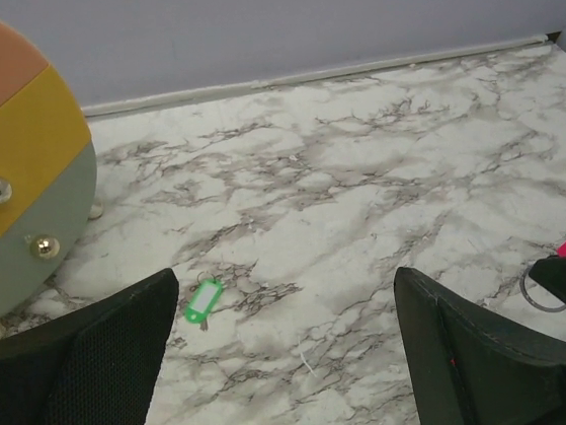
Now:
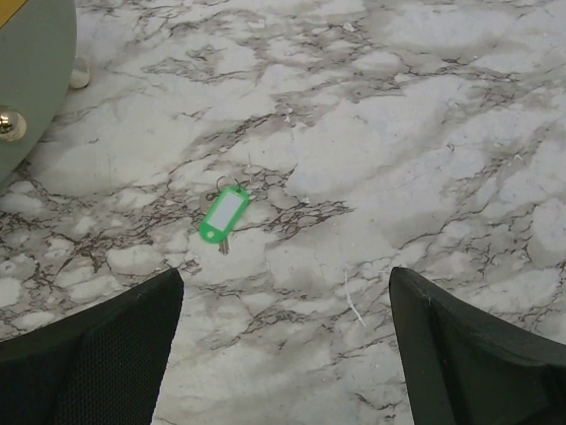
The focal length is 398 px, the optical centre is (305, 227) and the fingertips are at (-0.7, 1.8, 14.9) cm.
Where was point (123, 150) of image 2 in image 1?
[126, 260]
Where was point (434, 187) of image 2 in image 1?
[363, 266]
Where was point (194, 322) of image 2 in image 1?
[182, 385]
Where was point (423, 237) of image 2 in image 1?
[357, 304]
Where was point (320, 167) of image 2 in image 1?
[276, 260]
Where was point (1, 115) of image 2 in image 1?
[43, 240]
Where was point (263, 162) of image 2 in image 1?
[233, 260]
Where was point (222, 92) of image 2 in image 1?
[200, 212]
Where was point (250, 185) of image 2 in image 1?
[223, 277]
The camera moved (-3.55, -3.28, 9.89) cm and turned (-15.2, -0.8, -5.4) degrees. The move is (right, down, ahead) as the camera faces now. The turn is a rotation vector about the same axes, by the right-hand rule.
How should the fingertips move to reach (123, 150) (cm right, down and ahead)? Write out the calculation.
Match in image 1: (126, 260)
Lens distortion: small
Without the rotation = (126, 260) rotated by (15.2, 0.8, 5.4) degrees = (132, 137)
Disparity in y = 137 - 150 = -13 px
Pixels from centre = 137 - 227 = -90 px
Depth = (focal length * move down - pixels from centre * move ahead) / disparity = (398 * (-3.28) - (-90) * 9.89) / (-13) = (-1305.44 - (-890.1)) / (-13) = -415.34 / (-13) = 31.9 cm
Right of the camera = (x - centre x) * depth / focal length = (123 - 305) * 31.9 / 398 = -14.6 cm
Down from the camera = (y - centre y) * depth / focal length = (150 - 227) * 31.9 / 398 = -6.2 cm
From the fingertips = (right, down, depth) - fingertips = (-14.6, -6.2, 31.9) - (-0.7, 1.8, 14.9) = (-13.9, -8.0, 17.0) cm
Between the fingers? no
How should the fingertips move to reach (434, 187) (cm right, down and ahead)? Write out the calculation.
Match in image 1: (363, 266)
Lens distortion: small
Without the rotation = (363, 266) rotated by (15.2, 0.8, 5.4) degrees = (370, 165)
Disparity in x = 370 - 434 = -64 px
Pixels from centre = 370 - 305 = 65 px
Depth = (focal length * move right - pixels from centre * move ahead) / disparity = (398 * (-3.55) - 65 * 9.89) / (-64) = (-1412.9 - 642.85) / (-64) = -2055.75 / (-64) = 32.1 cm
Right of the camera = (x - centre x) * depth / focal length = (434 - 305) * 32.1 / 398 = 10.4 cm
Down from the camera = (y - centre y) * depth / focal length = (187 - 227) * 32.1 / 398 = -3.2 cm
From the fingertips = (right, down, depth) - fingertips = (10.4, -3.2, 32.1) - (-0.7, 1.8, 14.9) = (11.1, -5.0, 17.2) cm
Between the fingers? no
